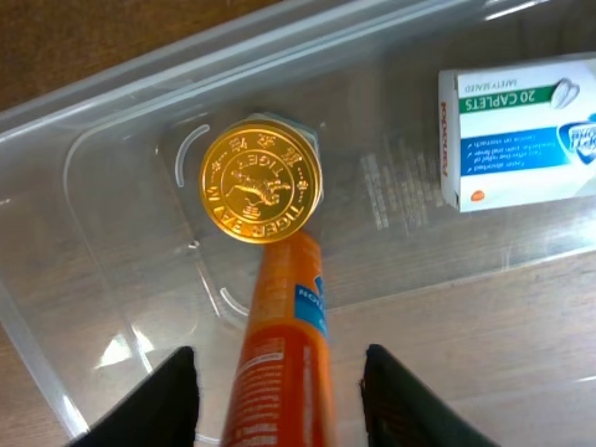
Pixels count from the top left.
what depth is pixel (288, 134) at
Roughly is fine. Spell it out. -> five inches
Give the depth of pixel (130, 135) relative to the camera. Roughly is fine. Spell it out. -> seven inches
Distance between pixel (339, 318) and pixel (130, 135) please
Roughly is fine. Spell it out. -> five inches
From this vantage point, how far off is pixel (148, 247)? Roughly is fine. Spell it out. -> eight inches
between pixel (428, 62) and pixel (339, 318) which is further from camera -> pixel (339, 318)
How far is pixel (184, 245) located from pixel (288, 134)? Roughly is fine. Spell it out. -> four inches
